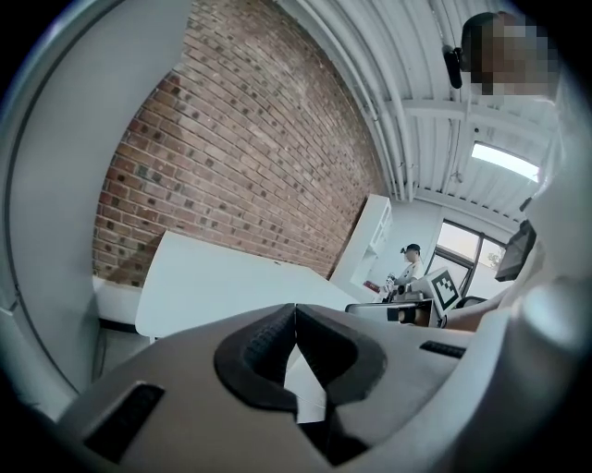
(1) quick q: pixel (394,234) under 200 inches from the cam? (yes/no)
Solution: Yes
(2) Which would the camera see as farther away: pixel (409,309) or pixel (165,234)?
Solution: pixel (165,234)
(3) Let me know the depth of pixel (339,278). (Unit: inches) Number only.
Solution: 67.9
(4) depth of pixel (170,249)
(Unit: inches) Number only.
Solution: 18.2
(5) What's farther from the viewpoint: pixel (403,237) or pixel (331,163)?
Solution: pixel (403,237)
